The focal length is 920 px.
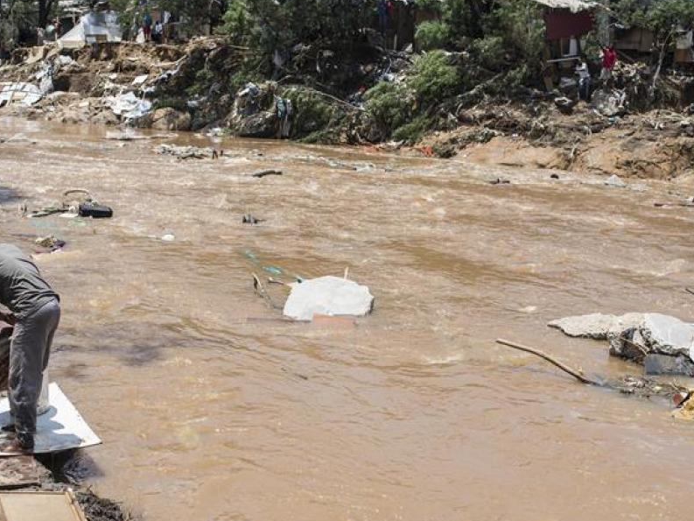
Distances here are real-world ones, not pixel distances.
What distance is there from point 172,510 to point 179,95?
24336 mm

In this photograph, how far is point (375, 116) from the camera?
24.5 meters

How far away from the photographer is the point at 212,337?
27.5 ft

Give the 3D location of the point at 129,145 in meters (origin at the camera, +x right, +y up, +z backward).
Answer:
(-5.44, 2.86, -22.82)

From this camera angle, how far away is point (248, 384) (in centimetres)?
728

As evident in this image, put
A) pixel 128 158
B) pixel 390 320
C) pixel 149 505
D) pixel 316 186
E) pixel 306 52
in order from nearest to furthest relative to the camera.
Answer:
pixel 149 505
pixel 390 320
pixel 316 186
pixel 128 158
pixel 306 52

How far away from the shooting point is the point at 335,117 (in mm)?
24762

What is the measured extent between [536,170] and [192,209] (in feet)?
29.3

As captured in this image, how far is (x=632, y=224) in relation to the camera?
48.4ft

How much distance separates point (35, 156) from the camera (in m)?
20.1

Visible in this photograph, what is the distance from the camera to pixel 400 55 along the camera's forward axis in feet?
88.0

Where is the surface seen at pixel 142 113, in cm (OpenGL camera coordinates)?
(-627, 450, -2801)

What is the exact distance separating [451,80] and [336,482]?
1882 centimetres

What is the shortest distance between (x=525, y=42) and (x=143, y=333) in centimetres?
1699

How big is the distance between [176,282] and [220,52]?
19.9m

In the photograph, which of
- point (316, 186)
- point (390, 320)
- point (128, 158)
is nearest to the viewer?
point (390, 320)

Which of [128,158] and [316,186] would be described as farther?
[128,158]

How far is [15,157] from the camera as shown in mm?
19818

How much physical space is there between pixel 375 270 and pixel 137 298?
123 inches

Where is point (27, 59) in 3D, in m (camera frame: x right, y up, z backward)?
(-11.94, 7.49, -34.11)

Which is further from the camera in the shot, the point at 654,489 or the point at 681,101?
the point at 681,101

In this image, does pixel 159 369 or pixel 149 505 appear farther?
pixel 159 369

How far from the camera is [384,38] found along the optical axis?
27754 mm
